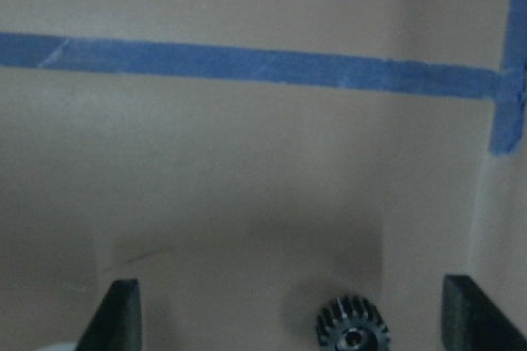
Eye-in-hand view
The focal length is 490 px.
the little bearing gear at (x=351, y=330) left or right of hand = right
